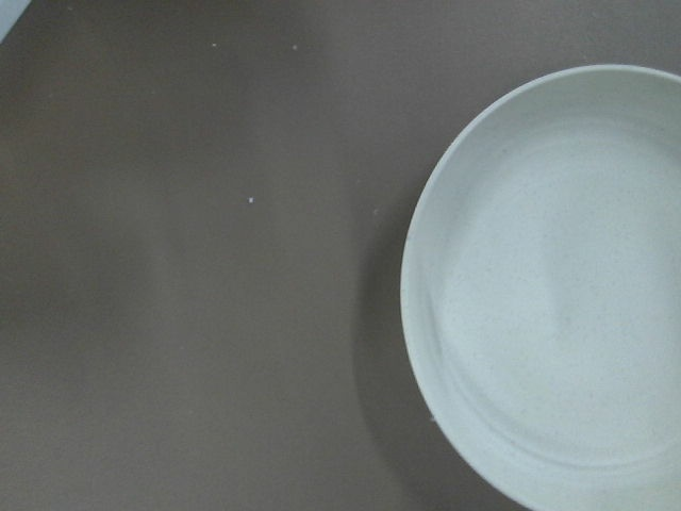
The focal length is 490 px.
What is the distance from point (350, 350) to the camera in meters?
0.23

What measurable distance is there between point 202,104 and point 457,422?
188 millimetres

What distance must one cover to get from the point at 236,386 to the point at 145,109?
140 millimetres

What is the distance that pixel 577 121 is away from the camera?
24.0 centimetres

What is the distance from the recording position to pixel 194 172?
9.35 inches

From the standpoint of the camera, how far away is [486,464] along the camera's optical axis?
210 mm

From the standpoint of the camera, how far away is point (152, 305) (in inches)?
9.14

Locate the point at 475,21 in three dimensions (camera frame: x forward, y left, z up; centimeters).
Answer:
(24.9, -6.8, 11.9)

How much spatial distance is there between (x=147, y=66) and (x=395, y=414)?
0.674 feet

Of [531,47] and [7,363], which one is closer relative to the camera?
[7,363]

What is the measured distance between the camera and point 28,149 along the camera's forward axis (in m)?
0.23

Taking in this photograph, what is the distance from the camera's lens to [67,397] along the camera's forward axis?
8.95 inches

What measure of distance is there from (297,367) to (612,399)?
15.2 centimetres

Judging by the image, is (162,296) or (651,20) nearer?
(162,296)

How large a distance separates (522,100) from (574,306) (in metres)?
0.10

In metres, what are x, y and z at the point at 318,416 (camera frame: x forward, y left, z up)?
(0.232, 0.010, -0.074)

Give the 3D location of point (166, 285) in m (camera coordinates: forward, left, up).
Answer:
(0.233, 0.082, -0.013)

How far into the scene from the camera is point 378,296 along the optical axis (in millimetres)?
238

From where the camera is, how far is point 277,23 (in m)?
0.24

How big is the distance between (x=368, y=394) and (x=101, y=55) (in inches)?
8.18
